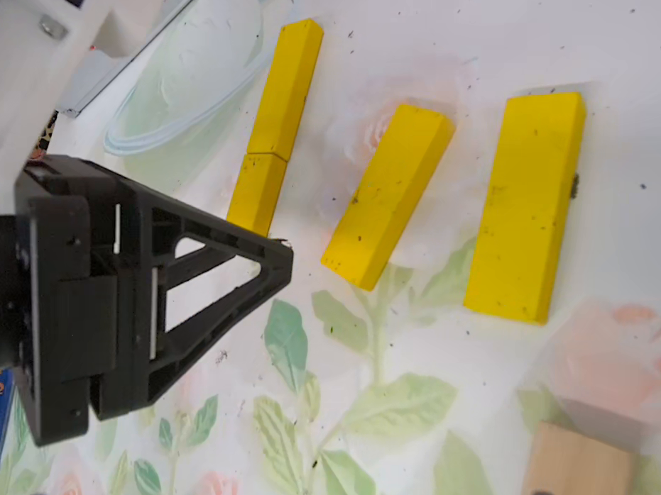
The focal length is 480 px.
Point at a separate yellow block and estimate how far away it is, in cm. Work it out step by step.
Pixel: (302, 36)
Opposite edges: (268, 153), (304, 20)
Size in pixels = sqrt((304 - 268)^2 + (153 - 20)^2) = 138 px
Actual size ≈ 9.2 cm
Distance from the camera = focal length * actual size / size in pixels = 480 * 9.2 / 138 = 32.0 cm
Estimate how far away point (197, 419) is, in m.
0.31
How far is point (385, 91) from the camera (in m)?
0.28
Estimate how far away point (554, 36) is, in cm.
22.5
